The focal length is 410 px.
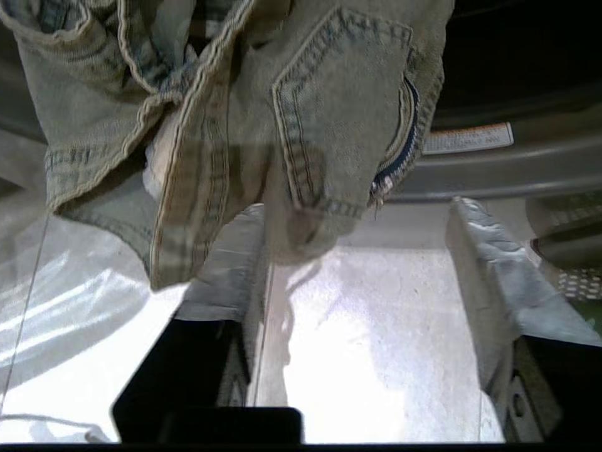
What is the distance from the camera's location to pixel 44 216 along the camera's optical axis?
63.7cm

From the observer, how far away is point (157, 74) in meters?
0.188

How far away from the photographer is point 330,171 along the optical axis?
193mm

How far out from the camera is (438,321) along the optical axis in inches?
24.91

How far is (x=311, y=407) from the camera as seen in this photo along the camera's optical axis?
0.602 meters

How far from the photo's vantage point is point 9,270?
62.0 centimetres

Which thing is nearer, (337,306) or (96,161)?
(96,161)

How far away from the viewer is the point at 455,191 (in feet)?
1.116

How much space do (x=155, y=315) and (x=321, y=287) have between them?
0.819ft

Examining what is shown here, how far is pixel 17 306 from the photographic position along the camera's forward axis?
0.611 m

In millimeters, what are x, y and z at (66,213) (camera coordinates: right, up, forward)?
(-135, 7, 243)

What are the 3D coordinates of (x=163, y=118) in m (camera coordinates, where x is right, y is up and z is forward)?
(-0.064, 0.050, 0.193)

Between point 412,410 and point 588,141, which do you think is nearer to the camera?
point 588,141

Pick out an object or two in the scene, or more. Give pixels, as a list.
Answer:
- clothes (236, 118)

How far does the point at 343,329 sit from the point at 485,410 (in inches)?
10.06

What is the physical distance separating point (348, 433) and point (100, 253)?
456mm

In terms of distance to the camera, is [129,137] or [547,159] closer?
[129,137]

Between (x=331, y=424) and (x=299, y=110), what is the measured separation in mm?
541
